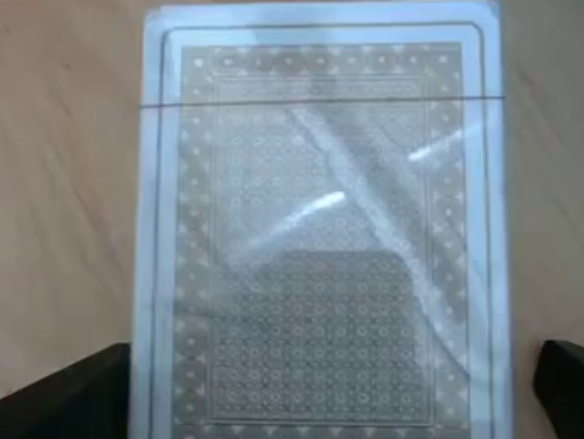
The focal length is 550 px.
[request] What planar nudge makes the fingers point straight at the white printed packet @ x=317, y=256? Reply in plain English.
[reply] Move the gripper 0.5 cm to the left and 2.3 cm up.
